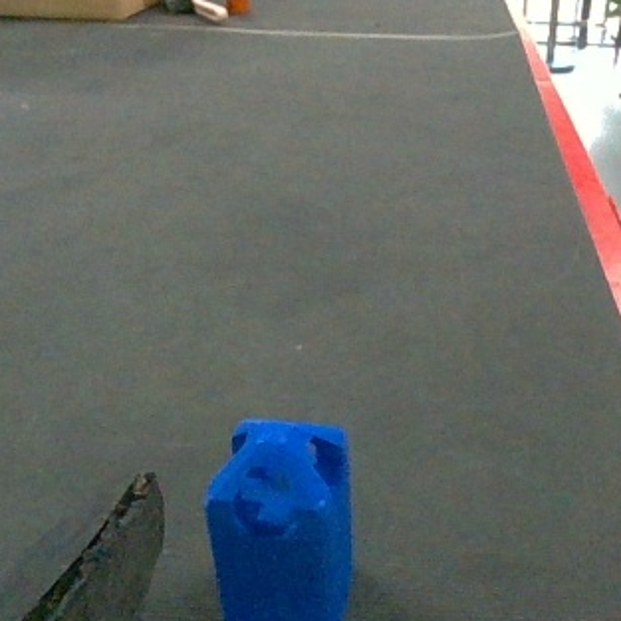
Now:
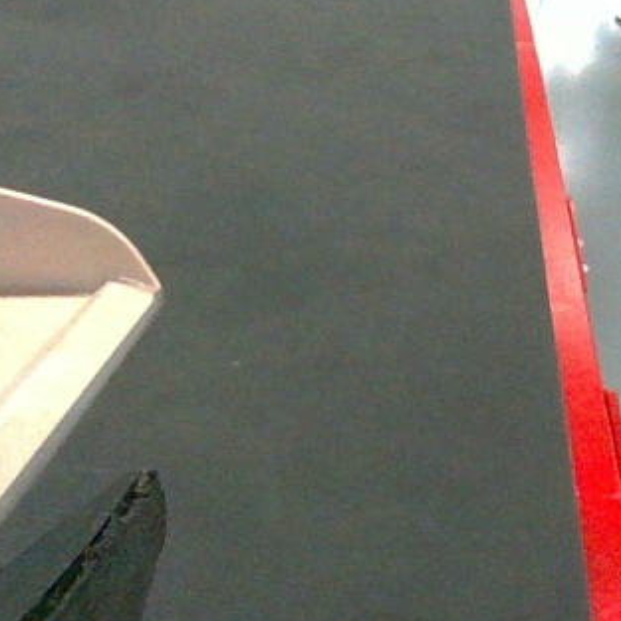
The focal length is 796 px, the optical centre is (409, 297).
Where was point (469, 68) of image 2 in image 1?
[493, 103]
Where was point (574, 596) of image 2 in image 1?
out of view
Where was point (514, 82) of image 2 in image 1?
[539, 111]
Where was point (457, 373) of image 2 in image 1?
[524, 345]
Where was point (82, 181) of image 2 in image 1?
[130, 212]
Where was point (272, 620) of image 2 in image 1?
[367, 564]
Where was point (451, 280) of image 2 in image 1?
[504, 270]
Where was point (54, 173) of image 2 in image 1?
[102, 208]
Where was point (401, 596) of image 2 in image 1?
[499, 537]
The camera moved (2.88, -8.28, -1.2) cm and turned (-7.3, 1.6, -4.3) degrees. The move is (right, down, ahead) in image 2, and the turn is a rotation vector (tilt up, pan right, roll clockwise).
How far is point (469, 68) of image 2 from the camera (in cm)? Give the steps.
In image 1: (493, 103)
Lens distortion: small
Corrected for the turn = (493, 103) rotated by (7.3, -1.6, 4.3) degrees = (492, -1)
Parallax in y = -1 - 68 = -69 px
Pixels from centre = -1 - 297 = -298 px
Depth = (focal length * move down - pixels from centre * move ahead) / parallax = (796 * (-8.28) - (-298) * (-1.2)) / (-69) = (-6590.88 - 357.6) / (-69) = -6948.48 / (-69) = 100.7 cm
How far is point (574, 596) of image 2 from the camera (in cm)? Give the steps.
In image 1: out of view, so can't triangulate
Depth: about 40.9 cm
